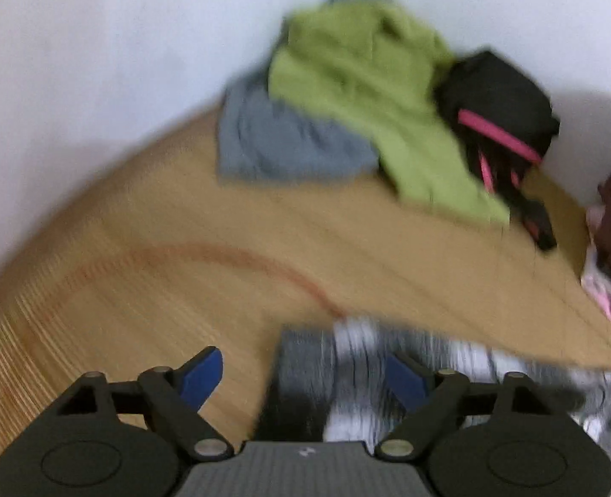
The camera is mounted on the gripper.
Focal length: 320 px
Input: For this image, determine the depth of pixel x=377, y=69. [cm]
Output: It's 43.3 centimeters away.
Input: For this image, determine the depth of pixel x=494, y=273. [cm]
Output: It's 32.5 centimeters away.
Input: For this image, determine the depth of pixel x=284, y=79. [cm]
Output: It's 41.4 centimeters away.
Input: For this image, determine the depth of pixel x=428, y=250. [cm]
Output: It's 32.2 centimeters away.
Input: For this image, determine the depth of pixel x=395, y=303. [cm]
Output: It's 27.9 centimeters away.
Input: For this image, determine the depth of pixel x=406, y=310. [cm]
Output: It's 27.8 centimeters away.
